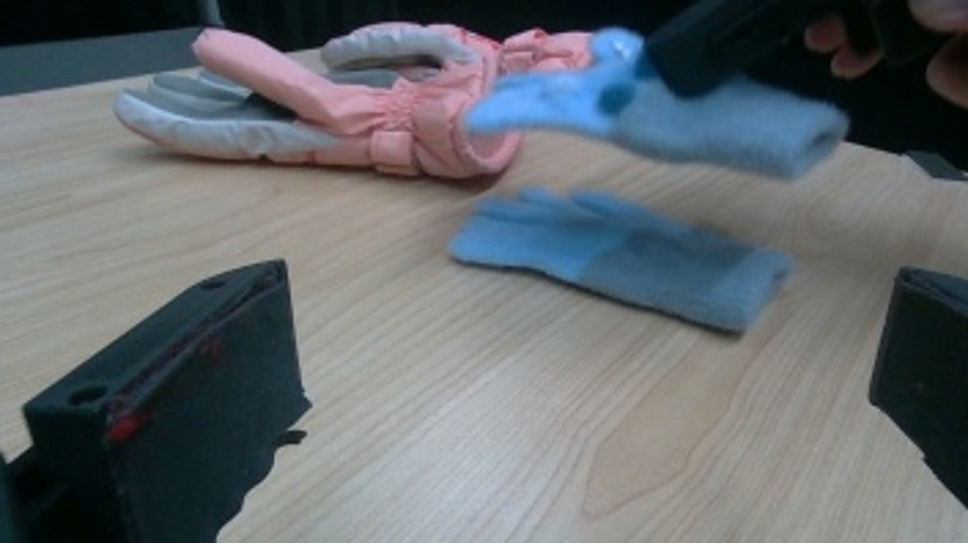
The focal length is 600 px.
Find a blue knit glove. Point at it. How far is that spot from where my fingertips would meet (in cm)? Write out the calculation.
Where the fingertips would meet: pixel (580, 306), depth ≈ 11.4 cm
Blue knit glove: pixel (659, 264), depth ≈ 23.7 cm
Forward = object depth - fingertip depth = 23.7 - 11.4 = 12.3 cm
Right of the fingertips ≈ 4.2 cm
Down from the fingertips ≈ -0.8 cm
Straight-line distance = √(forward² + right² + down²) = √(12.3² + 4.2² + (-0.8)²) = 13.0 cm
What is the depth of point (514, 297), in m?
0.23
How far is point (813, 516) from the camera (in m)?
0.15
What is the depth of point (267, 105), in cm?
31.5
